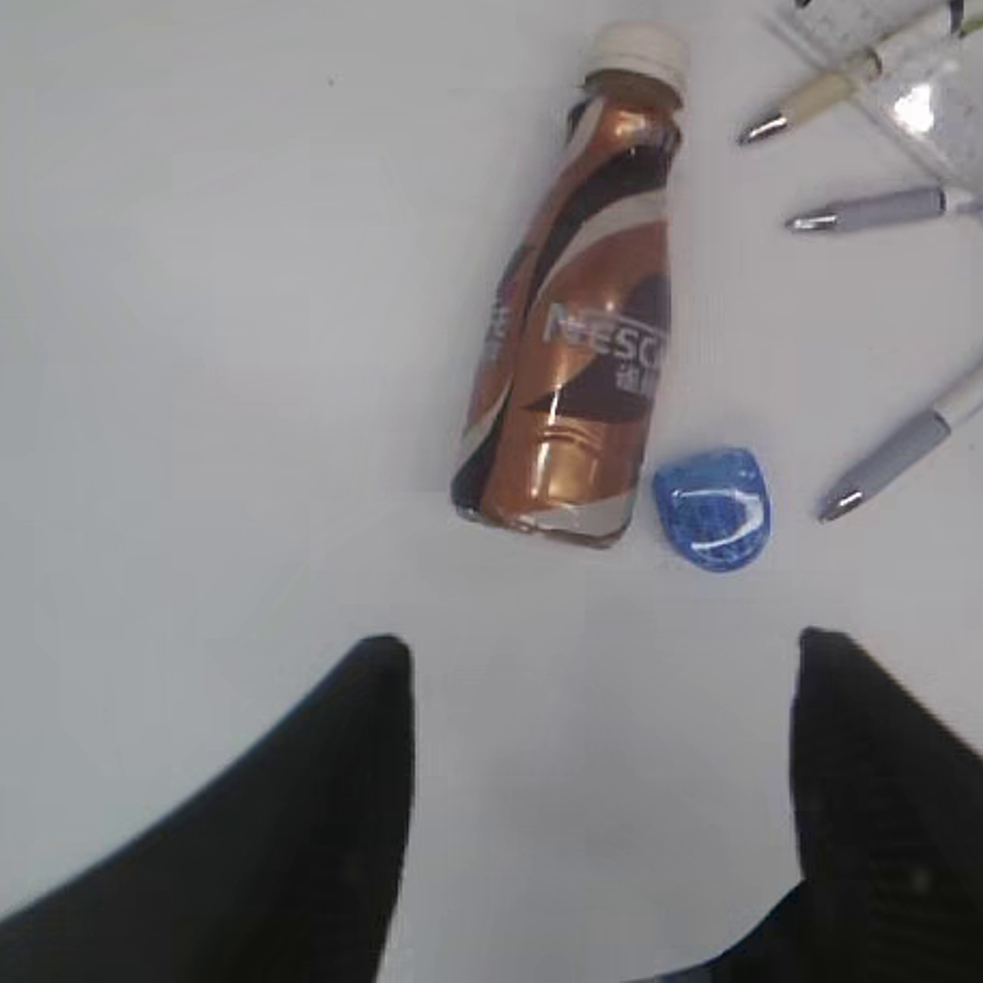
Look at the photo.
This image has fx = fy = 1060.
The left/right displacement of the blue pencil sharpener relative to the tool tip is 39 mm right.
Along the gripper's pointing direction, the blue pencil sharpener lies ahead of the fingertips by 222 mm.
